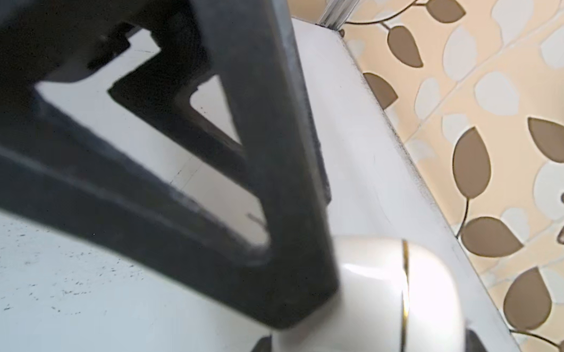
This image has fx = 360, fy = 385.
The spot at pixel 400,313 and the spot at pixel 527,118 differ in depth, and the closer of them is the spot at pixel 400,313.
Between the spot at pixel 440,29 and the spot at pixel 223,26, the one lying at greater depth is the spot at pixel 440,29.
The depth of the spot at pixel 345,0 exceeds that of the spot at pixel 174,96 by 618 millimeters.
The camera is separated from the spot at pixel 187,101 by 136 millimeters.
